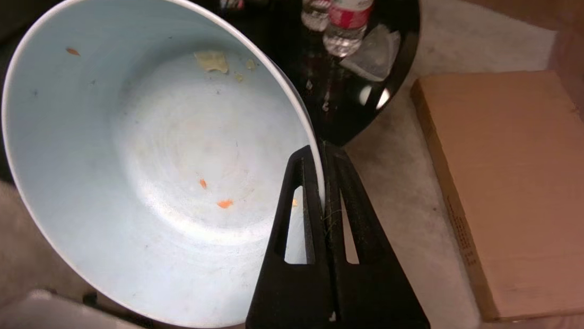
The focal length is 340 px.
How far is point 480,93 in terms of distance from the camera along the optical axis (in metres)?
1.05

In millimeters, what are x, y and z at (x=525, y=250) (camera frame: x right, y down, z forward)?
(554, 203, 807)

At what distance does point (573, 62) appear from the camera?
1244 mm

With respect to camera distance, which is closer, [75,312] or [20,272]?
[75,312]

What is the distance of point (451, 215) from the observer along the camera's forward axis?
2.928 ft

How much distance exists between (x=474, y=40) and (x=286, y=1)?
36.72 inches

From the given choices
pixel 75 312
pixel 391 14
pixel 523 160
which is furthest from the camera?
pixel 523 160

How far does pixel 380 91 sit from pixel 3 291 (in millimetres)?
965

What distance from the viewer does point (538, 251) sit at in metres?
0.81

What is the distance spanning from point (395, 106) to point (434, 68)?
24.4 centimetres

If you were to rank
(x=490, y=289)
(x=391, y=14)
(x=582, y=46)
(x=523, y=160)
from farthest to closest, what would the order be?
(x=582, y=46) > (x=523, y=160) > (x=490, y=289) > (x=391, y=14)

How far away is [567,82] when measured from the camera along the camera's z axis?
1.20 meters

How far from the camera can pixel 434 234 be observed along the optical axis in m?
0.89

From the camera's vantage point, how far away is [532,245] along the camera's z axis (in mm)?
814

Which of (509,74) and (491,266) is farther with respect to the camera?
(509,74)

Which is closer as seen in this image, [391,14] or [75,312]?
[75,312]

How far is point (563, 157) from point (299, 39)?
32.31 inches

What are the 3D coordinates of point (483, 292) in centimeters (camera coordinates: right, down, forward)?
(44.2, 29.6, 78.5)

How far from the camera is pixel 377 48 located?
1.959 ft

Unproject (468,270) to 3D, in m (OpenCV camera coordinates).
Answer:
(0.431, 0.259, 0.835)

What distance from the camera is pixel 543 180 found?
0.90 meters

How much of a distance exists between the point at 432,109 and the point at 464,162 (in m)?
0.18

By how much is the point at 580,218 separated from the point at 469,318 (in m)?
0.38
